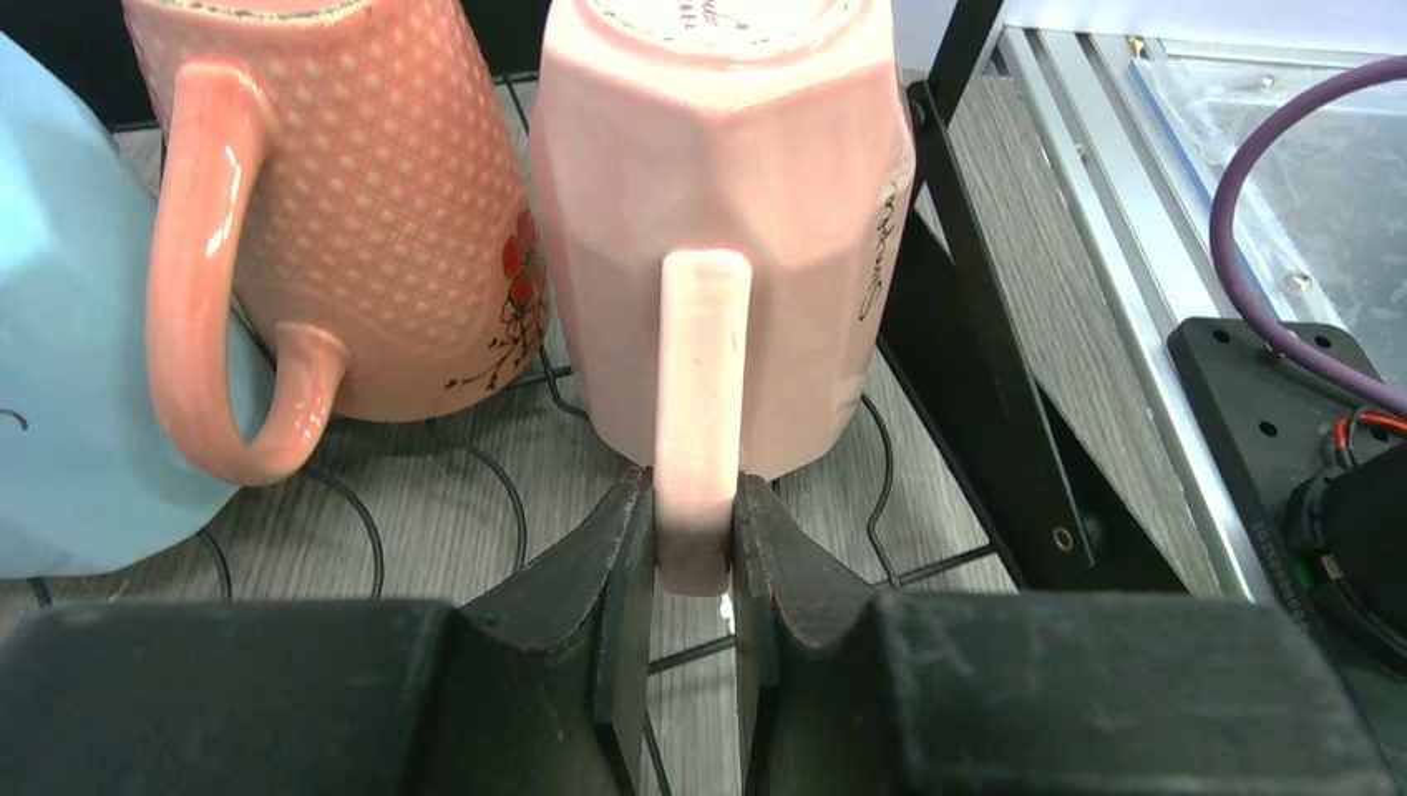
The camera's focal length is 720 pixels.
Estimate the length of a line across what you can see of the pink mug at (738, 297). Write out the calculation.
True size ≈ 6.8 cm
Opposite edges: (558, 297), (885, 297)
Apparent size = 885 - 558 = 327 px
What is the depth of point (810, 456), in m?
0.172
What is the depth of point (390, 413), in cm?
19.0
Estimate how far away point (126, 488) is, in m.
0.150
